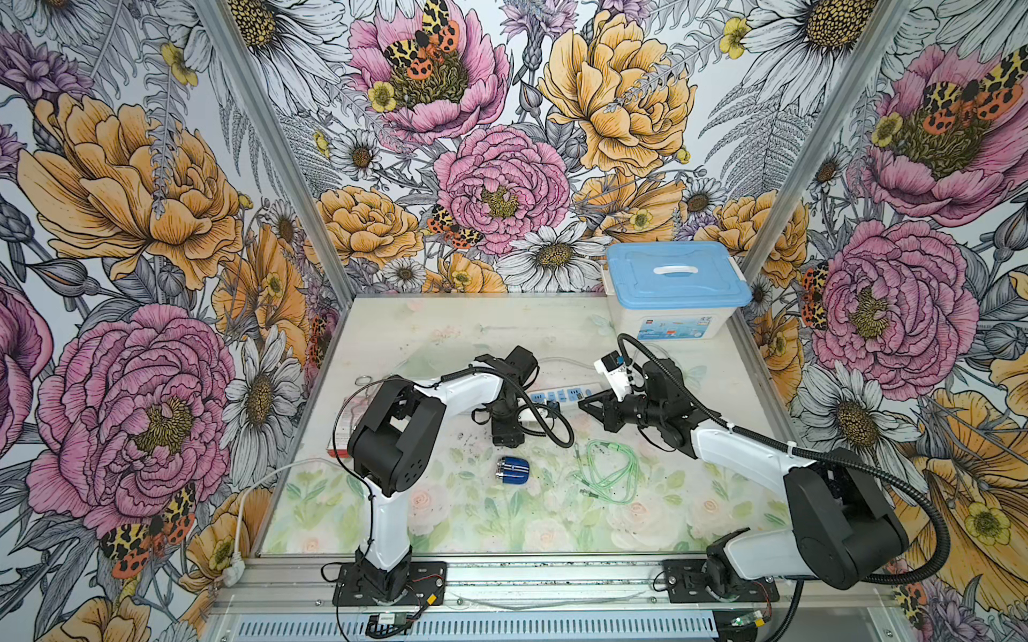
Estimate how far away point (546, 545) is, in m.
0.81
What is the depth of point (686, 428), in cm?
64.4
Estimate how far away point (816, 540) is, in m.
0.45
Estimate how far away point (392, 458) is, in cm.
51.3
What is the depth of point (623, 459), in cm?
91.8
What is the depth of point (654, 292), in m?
1.01
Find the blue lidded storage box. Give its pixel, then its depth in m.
(655, 290), 1.016 m
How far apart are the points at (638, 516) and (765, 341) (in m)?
0.64
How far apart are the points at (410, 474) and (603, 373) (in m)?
0.42
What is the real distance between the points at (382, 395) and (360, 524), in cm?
44.1
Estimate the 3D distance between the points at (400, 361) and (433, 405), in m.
0.60
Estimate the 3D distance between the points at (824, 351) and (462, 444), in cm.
84.5
